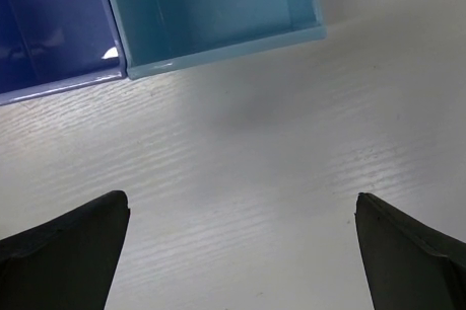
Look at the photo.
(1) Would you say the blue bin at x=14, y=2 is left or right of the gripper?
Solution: Left, as far as I can tell.
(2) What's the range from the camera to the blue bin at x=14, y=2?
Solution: Roughly 0.203 m from the viewpoint.
